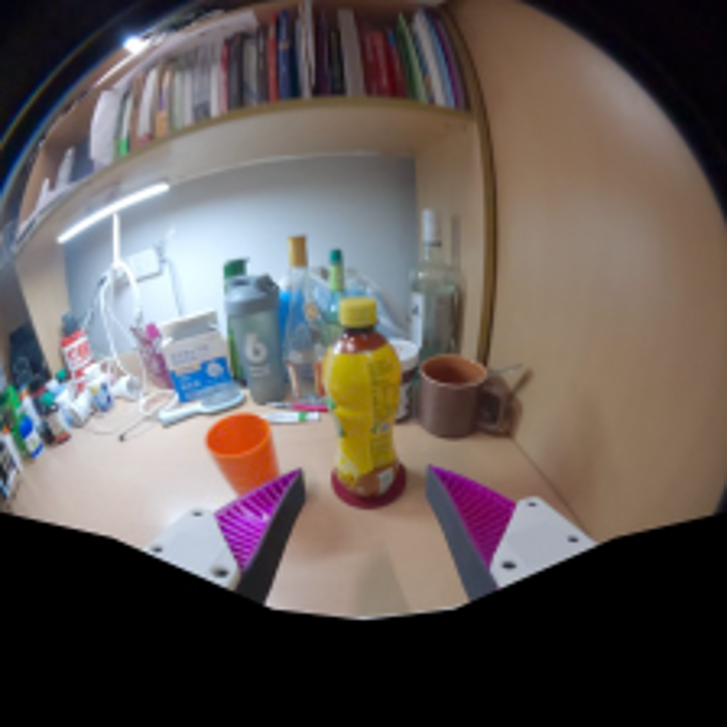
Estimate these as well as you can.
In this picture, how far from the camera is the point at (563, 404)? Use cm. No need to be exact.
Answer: 27 centimeters.
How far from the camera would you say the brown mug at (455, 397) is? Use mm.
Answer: 355 millimeters.
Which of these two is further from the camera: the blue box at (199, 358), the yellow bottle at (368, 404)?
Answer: The blue box.
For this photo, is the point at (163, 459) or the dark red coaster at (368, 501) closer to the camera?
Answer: The dark red coaster at (368, 501).
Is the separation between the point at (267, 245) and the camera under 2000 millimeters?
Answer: Yes.
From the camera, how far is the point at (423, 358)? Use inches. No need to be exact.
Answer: 18 inches.
